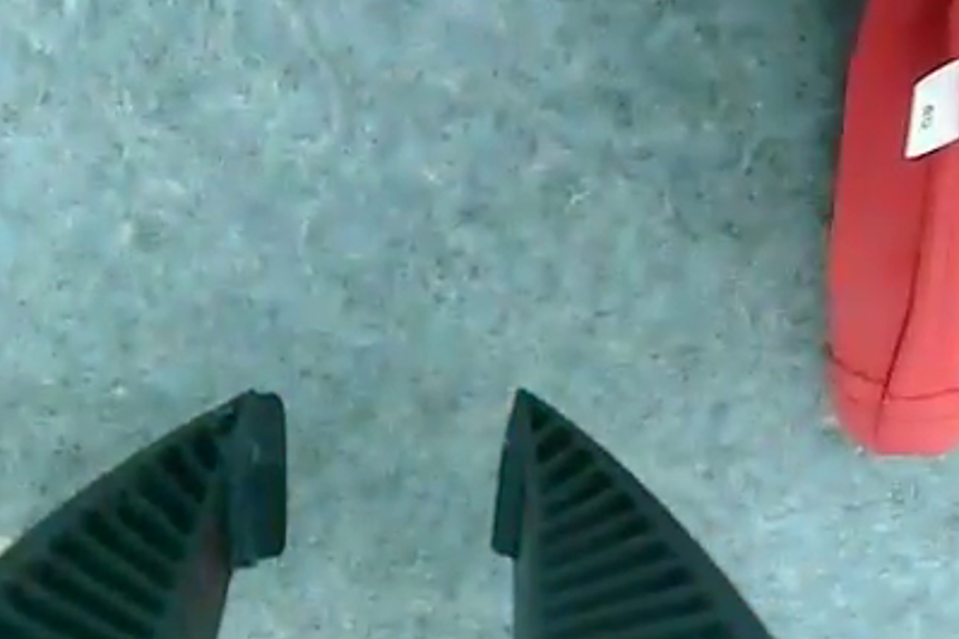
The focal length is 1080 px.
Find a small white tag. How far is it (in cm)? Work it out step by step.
Location: (938, 92)
Opposite edges: (933, 151), (936, 72)
Apparent size = √((936 − 933)² + (151 − 72)²) = 79 px
Real size ≈ 1.5 cm
Distance = focal length × real size ÷ apparent size = 1080 × 1.5 ÷ 79 = 20.5 cm
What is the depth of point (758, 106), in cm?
23.3
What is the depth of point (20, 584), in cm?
9.2
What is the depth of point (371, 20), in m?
0.220
